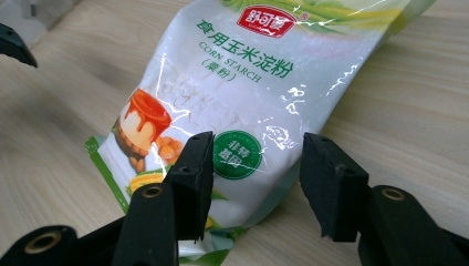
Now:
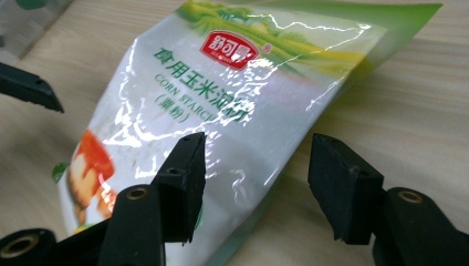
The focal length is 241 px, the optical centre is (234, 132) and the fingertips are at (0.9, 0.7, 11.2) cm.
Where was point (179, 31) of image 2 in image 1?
[216, 7]
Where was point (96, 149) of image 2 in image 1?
[151, 104]
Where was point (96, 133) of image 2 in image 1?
[149, 91]
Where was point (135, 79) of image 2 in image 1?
[181, 45]
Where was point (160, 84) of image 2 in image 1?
[205, 50]
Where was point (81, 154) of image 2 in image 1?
[133, 111]
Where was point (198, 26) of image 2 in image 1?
[232, 3]
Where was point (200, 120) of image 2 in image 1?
[247, 78]
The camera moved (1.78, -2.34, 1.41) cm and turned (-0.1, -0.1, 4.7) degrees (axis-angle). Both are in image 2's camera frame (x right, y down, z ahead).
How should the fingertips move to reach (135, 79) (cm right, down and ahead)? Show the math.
Match in image 1: (181, 45)
Lens distortion: small
With the camera's turn undone = (181, 45) rotated by (0.1, 0.1, -4.7) degrees = (174, 49)
Shift in x = 174 − 135 = 39 px
Pixels from centre = 174 − 234 = -60 px
Depth = (focal length × move right − pixels from centre × move ahead) ÷ shift = (241 × 1.78 − (-60) × 1.41) ÷ 39 = (428.98 − (-84.6)) ÷ 39 = 513.58 ÷ 39 = 13.2 cm
Right of the camera = (x − centre x) × depth ÷ focal length = (135 − 234) × 13.2 ÷ 241 = -5.4 cm
Down from the camera = (y − centre y) × depth ÷ focal length = (79 − 132) × 13.2 ÷ 241 = -2.9 cm
Offset = (right, down, depth) − fingertips = (-5.4, -2.9, 13.2) − (0.9, 0.7, 11.2) = (-6.3, -3.6, 2.0) cm
Between the fingers? no
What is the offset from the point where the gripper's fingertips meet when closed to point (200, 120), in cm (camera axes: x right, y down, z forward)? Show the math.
Match in image 1: (247, 78)
Lens distortion: small
With the camera's turn undone = (247, 78) rotated by (0.1, 0.1, -4.7) degrees = (243, 77)
Shift in x = 243 − 200 = 43 px
Pixels from centre = 243 − 234 = 9 px
Depth = (focal length × move right − pixels from centre × move ahead) ÷ shift = (241 × 1.78 − 9 × 1.41) ÷ 43 = (428.98 − 12.69) ÷ 43 = 416.29 ÷ 43 = 9.7 cm
Right of the camera = (x − centre x) × depth ÷ focal length = (200 − 234) × 9.7 ÷ 241 = -1.4 cm
Down from the camera = (y − centre y) × depth ÷ focal length = (120 − 132) × 9.7 ÷ 241 = -0.5 cm
Offset = (right, down, depth) − fingertips = (-1.4, -0.5, 9.7) − (0.9, 0.7, 11.2) = (-2.3, -1.2, -1.5) cm
Between the fingers? maybe
